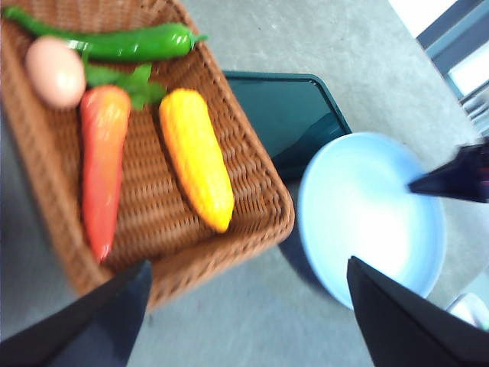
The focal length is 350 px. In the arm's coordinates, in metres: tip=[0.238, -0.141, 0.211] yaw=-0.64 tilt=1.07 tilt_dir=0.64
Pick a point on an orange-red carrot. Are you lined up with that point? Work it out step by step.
Orange-red carrot: at (103, 160)
Spot straight below the gripper: (130, 361)
Error right in the image ≈ -0.061 m
Error up in the image ≈ 0.132 m
Image right, in the arm's axes = (cos(yaw), sin(yaw)) = (cos(-0.64), sin(-0.64)) = (0.802, -0.597)
Image up, in the arm's axes = (-sin(yaw), cos(yaw)) = (0.597, 0.802)
Move = error right · image right + error up · image up = -0.061 · (0.802, -0.597) + 0.132 · (0.597, 0.802) = (0.030, 0.142) m
New position = tip + move = (0.238, -0.141) + (0.030, 0.142) = (0.268, 0.001) m
Distance to move = √(0.030² + 0.142²) = 0.145 m
Lined up (within 0.02 m)? 0.145 ≥ 0.02, so no
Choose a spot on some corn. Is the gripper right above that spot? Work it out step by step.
Corn: at (196, 157)
Spot straight below the gripper: (130, 361)
Error right in the image ≈ 0.012 m
Error up in the image ≈ 0.157 m
Image right, in the arm's axes = (cos(yaw), sin(yaw)) = (cos(-0.64), sin(-0.64)) = (0.802, -0.597)
Image up, in the arm's axes = (-sin(yaw), cos(yaw)) = (0.597, 0.802)
Move = error right · image right + error up · image up = 0.012 · (0.802, -0.597) + 0.157 · (0.597, 0.802) = (0.103, 0.119) m
New position = tip + move = (0.238, -0.141) + (0.103, 0.119) = (0.341, -0.022) m
Distance to move = √(0.103² + 0.119²) = 0.157 m
Lined up (within 0.02 m)? 0.157 ≥ 0.02, so no
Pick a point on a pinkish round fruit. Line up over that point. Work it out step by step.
Pinkish round fruit: at (56, 70)
Spot straight below the gripper: (130, 361)
Error right in the image ≈ -0.115 m
Error up in the image ≈ 0.193 m
Image right, in the arm's axes = (cos(yaw), sin(yaw)) = (cos(-0.64), sin(-0.64)) = (0.802, -0.597)
Image up, in the arm's axes = (-sin(yaw), cos(yaw)) = (0.597, 0.802)
Move = error right · image right + error up · image up = -0.115 · (0.802, -0.597) + 0.193 · (0.597, 0.802) = (0.023, 0.223) m
New position = tip + move = (0.238, -0.141) + (0.023, 0.223) = (0.261, 0.082) m
Distance to move = √(0.023² + 0.223²) = 0.224 m
Lined up already (within 0.02 m)? 0.224 ≥ 0.02, so no
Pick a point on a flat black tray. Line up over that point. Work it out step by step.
Flat black tray: at (283, 115)
Spot straight below the gripper: (130, 361)
Error right in the image ≈ 0.142 m
Error up in the image ≈ 0.323 m
Image right, in the arm's axes = (cos(yaw), sin(yaw)) = (cos(-0.64), sin(-0.64)) = (0.802, -0.597)
Image up, in the arm's axes = (-sin(yaw), cos(yaw)) = (0.597, 0.802)
Move = error right · image right + error up · image up = 0.142 · (0.802, -0.597) + 0.323 · (0.597, 0.802) = (0.307, 0.174) m
New position = tip + move = (0.238, -0.141) + (0.307, 0.174) = (0.545, 0.033) m
Distance to move = √(0.307² + 0.174²) = 0.353 m
Lined up already (within 0.02 m)? 0.353 ≥ 0.02, so no
